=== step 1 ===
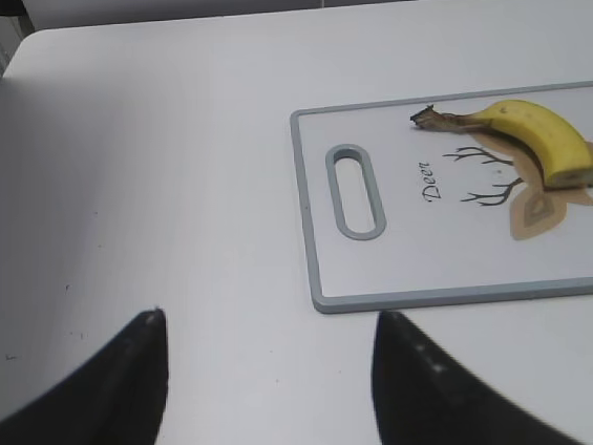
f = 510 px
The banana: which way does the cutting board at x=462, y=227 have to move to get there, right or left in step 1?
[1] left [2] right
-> 2
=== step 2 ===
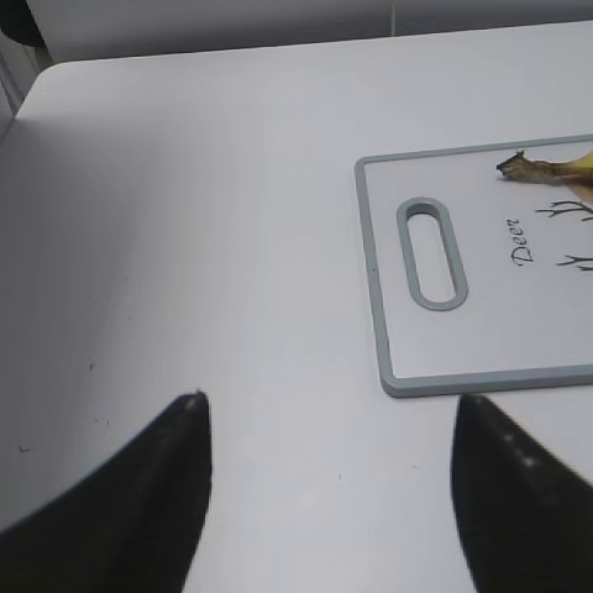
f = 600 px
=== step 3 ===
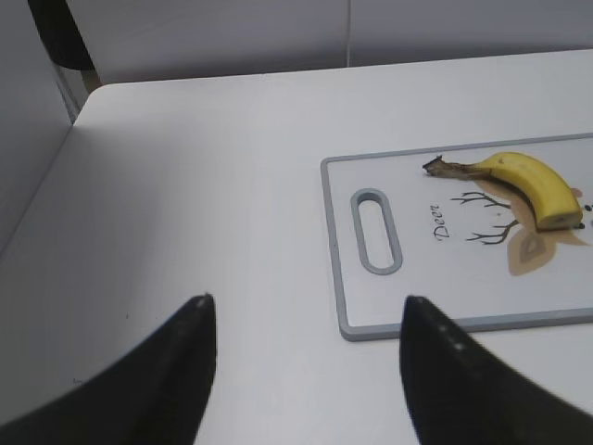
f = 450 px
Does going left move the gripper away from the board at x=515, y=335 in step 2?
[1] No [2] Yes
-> 2
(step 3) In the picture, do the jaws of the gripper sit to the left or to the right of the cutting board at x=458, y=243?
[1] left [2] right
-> 1
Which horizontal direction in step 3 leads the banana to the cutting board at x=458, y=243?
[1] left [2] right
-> 1
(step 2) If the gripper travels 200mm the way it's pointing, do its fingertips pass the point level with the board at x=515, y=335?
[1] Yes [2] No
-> 2
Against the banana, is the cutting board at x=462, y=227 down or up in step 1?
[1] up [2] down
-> 2
